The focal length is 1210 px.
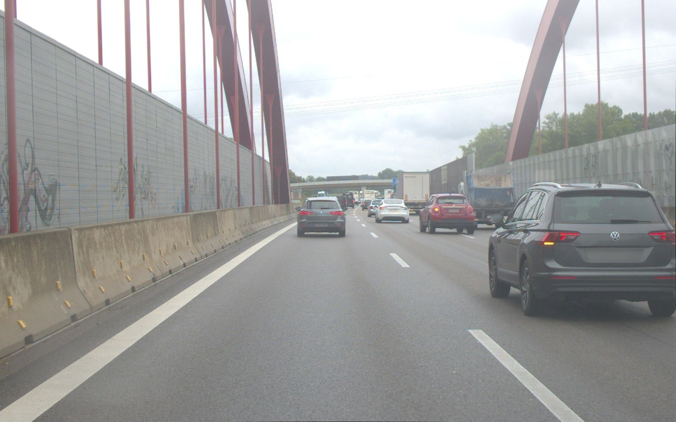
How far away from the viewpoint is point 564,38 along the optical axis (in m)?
79.6

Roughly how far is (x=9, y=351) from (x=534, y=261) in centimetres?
684

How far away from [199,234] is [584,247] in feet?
45.3

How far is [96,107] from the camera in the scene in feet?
91.9

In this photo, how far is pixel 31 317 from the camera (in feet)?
37.3

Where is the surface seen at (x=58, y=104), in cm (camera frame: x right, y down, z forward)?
(-560, -205, 2436)

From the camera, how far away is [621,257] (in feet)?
41.4

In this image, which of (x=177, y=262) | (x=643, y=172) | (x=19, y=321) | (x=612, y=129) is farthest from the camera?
(x=612, y=129)

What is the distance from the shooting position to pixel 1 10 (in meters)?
20.3

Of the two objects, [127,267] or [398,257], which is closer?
[127,267]

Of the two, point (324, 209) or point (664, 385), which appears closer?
point (664, 385)

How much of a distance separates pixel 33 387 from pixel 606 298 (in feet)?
20.4

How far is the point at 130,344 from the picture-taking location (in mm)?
11962

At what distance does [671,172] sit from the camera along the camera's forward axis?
48.8 meters

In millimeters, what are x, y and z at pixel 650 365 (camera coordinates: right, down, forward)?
(2756, 1380, 10549)

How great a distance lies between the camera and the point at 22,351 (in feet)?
34.7

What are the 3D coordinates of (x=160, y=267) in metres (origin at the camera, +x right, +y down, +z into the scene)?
(-2.82, 0.97, 19.42)

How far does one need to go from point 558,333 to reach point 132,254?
6780mm

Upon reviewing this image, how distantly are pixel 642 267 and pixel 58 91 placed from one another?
14.9 meters

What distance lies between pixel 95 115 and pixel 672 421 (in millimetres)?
21585

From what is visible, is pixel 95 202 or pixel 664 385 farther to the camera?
pixel 95 202

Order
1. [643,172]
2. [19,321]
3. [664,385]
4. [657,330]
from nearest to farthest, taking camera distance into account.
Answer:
[664,385] < [19,321] < [657,330] < [643,172]

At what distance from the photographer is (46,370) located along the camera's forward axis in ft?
33.2
